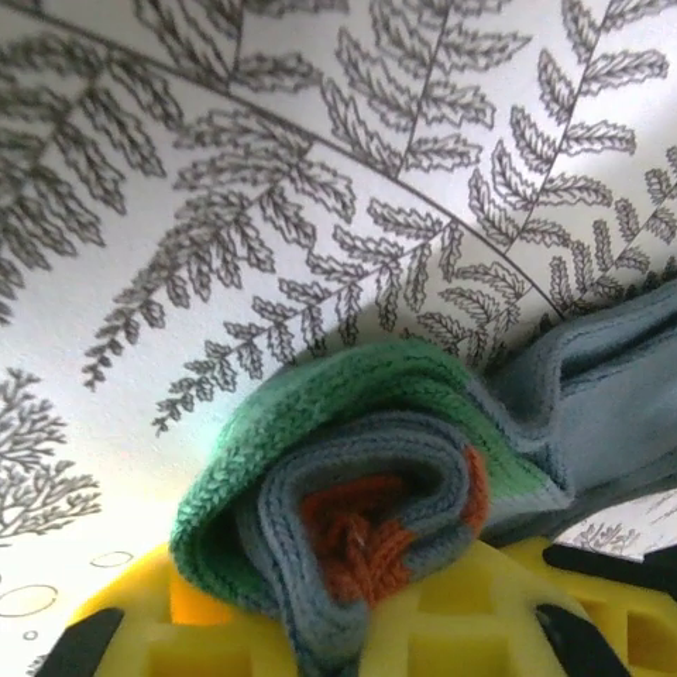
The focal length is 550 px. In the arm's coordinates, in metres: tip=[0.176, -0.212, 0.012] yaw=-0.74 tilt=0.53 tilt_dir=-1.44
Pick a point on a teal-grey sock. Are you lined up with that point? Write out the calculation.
Teal-grey sock: at (349, 494)
Where the gripper would land: (308, 499)
Offset right in the picture ≈ 0.000 m
Offset up in the picture ≈ 0.025 m
Picture right, in the arm's axes = (cos(yaw), sin(yaw)) = (cos(-0.74), sin(-0.74)) = (0.738, -0.674)
Picture up, in the arm's axes = (-sin(yaw), cos(yaw)) = (0.674, 0.738)
Move = offset right * picture right + offset up * picture up = 0.000 * (0.738, -0.674) + 0.025 * (0.674, 0.738) = (0.017, 0.018) m
New position = tip + move = (0.176, -0.212) + (0.017, 0.018) = (0.193, -0.194) m
Distance to move = sqrt(0.017^2 + 0.018^2) = 0.025 m
Lined up (within 0.02 m)? 0.025 >= 0.02, so no
